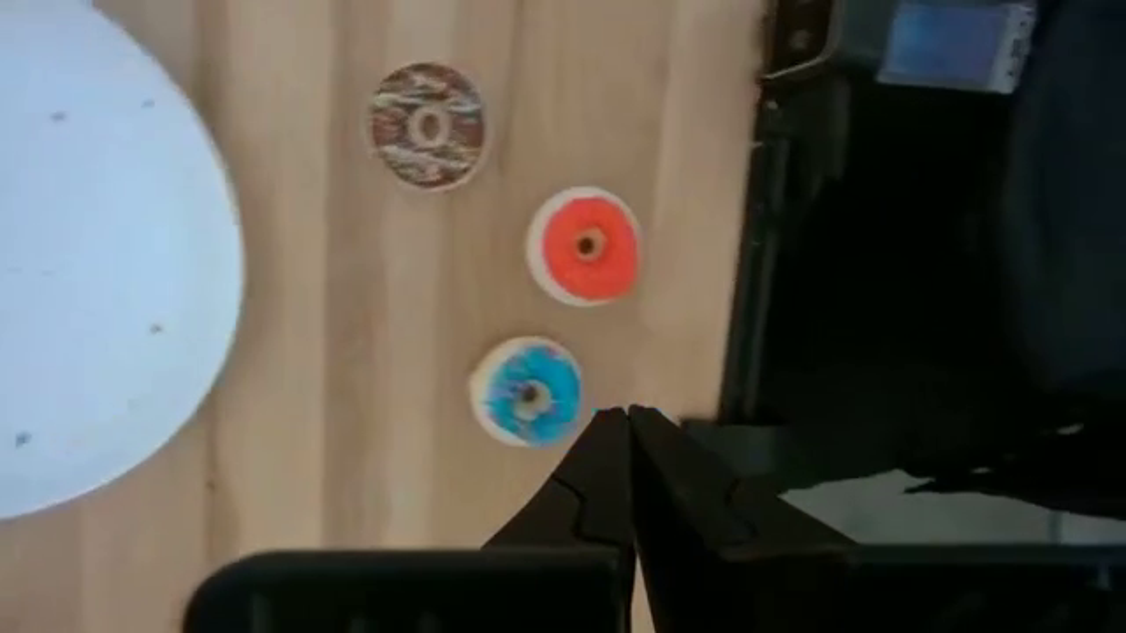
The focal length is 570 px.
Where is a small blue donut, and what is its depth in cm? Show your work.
Pixel: (541, 368)
Endpoints: (496, 369), (577, 418)
Span in the image = sqrt((577 - 496)**2 + (418 - 369)**2) = 95 px
Real span ~ 4.2 cm
Depth = focal length * real span / span in the image = 570 * 4.2 / 95 = 25.2 cm
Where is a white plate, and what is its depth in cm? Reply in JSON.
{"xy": [118, 217], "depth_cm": 21.3}
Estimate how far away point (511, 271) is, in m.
0.25
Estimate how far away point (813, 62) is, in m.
0.22
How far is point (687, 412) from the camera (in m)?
0.28
